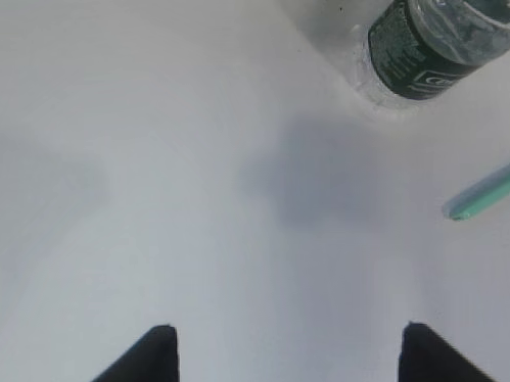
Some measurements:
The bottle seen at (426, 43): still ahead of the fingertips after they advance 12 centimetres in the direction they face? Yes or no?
yes
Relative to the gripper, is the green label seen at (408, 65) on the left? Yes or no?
no
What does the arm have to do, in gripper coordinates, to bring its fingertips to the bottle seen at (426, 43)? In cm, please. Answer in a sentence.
Move 6.7 centimetres to the right, 6.9 centimetres up and 16.0 centimetres forward.
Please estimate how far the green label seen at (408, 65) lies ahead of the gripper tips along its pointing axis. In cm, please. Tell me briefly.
17.8 centimetres in the pointing direction.
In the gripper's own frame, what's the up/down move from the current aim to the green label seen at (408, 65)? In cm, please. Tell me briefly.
A correction of 5.7 centimetres up.
